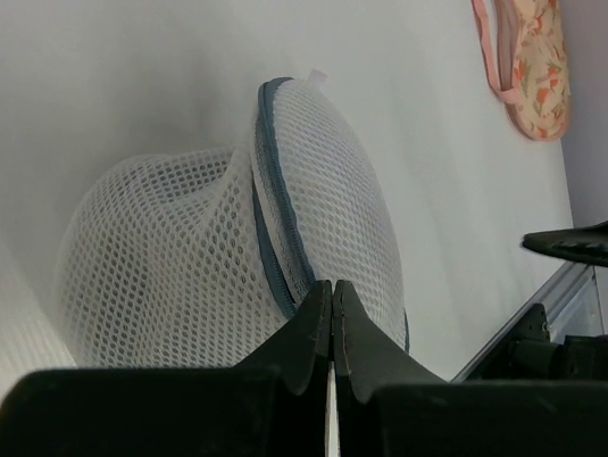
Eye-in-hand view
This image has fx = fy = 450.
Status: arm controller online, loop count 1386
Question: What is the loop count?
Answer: The loop count is 1386.

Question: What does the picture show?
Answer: A black gripper is over a white mesh bag with a dark blue-grey zipper on a pale surface, with a peach floral fabric item at the upper right and dark equipment at the right edge.

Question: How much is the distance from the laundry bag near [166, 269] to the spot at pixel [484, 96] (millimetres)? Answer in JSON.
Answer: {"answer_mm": 486}

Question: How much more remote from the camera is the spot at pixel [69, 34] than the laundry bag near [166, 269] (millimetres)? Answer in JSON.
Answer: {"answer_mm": 77}

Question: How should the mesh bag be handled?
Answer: Pinch a fold of the fabric gently and lift slowly so the mesh doesn't snag or tear.

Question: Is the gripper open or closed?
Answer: The gripper looks closed, with its two black fingertips together.

